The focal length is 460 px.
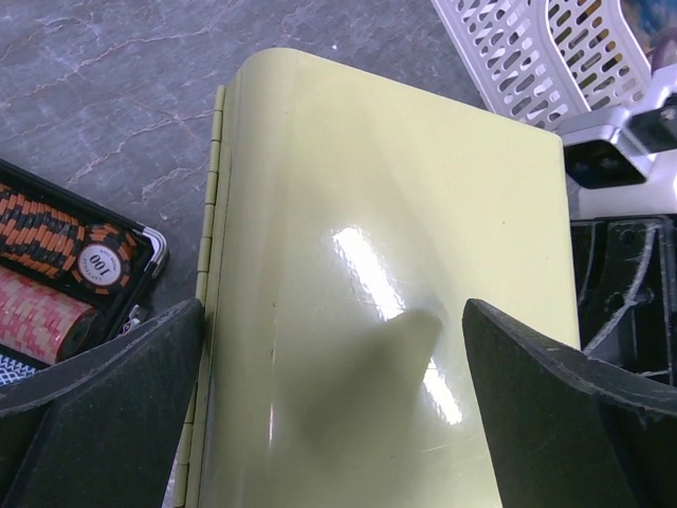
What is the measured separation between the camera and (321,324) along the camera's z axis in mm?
145

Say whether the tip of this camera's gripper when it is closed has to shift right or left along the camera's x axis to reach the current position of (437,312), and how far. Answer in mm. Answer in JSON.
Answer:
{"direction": "right", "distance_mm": 37}

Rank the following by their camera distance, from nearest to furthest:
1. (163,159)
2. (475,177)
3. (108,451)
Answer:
(108,451) < (475,177) < (163,159)

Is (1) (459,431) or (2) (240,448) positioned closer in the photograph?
(2) (240,448)

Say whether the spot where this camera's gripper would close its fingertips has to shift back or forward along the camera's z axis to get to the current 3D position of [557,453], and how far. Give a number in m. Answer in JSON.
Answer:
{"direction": "back", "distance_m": 0.062}

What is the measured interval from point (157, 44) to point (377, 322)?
31.8cm

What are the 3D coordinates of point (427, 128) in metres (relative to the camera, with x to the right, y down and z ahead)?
(0.035, -0.048, 0.177)

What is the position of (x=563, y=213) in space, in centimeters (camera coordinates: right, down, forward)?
(9.8, -1.8, 19.9)

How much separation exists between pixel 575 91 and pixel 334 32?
0.20 m

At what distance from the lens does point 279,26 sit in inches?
15.32

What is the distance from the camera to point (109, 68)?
1.130 feet

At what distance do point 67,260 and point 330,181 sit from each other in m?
0.20

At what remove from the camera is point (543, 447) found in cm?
9.3

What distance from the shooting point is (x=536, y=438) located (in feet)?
0.32

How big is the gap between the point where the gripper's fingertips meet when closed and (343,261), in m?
0.02

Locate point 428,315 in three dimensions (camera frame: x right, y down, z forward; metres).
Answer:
(0.032, 0.022, 0.162)

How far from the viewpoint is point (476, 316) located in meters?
0.14

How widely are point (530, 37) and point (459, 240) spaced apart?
0.896ft

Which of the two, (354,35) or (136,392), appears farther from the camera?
(354,35)

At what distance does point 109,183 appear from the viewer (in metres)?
0.33

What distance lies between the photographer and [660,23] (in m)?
0.36

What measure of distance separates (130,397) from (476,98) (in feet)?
1.34

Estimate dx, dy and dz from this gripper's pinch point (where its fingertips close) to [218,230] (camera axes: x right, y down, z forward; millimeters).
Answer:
(-40, -27, 8)

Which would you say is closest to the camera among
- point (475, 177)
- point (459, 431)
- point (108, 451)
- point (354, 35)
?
point (108, 451)

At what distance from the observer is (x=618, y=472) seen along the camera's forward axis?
0.225ft

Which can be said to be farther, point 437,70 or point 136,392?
point 437,70

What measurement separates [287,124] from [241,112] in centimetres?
1.7
